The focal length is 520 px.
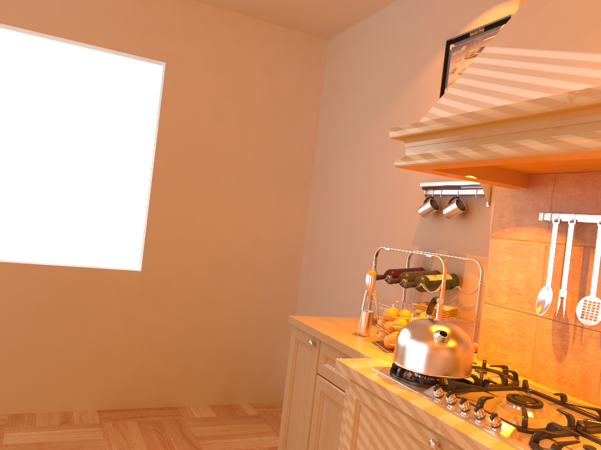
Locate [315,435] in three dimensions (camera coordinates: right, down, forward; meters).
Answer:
(0.06, 0.89, 2.19)

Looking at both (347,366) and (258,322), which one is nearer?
(347,366)

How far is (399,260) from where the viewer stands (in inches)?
110

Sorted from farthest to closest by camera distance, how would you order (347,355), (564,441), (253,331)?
(253,331)
(347,355)
(564,441)

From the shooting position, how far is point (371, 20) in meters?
3.32

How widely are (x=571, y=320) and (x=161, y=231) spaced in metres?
2.49

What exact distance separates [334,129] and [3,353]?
2.49 meters

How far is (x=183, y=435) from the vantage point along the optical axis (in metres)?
3.07

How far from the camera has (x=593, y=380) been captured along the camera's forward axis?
159cm

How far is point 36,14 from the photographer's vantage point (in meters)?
3.03

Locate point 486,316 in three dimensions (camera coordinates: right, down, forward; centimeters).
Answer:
(72, 35, 200)

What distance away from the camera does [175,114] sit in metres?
3.40

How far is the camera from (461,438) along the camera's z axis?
1.22 metres

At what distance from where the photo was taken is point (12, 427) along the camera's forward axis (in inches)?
115

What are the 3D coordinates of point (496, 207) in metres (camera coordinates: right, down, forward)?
(0.76, -0.07, 2.02)

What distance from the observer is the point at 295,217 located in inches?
150

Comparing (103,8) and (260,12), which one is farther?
(260,12)

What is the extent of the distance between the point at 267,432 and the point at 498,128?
2560mm

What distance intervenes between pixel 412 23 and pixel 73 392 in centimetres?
299

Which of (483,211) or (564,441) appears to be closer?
(564,441)

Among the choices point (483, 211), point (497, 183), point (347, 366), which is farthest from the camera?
point (483, 211)

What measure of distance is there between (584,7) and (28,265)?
3029 mm

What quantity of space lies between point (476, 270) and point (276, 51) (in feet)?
7.26
